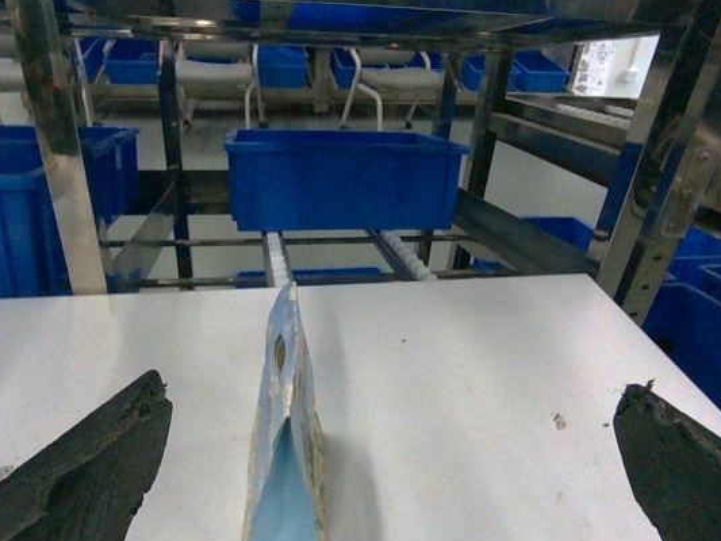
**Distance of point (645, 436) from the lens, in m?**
0.094 m

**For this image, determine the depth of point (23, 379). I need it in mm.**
487 mm

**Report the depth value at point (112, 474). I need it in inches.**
3.2 in

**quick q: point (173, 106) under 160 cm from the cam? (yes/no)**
yes

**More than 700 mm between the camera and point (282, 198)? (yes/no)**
yes

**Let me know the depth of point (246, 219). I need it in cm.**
104.0 cm

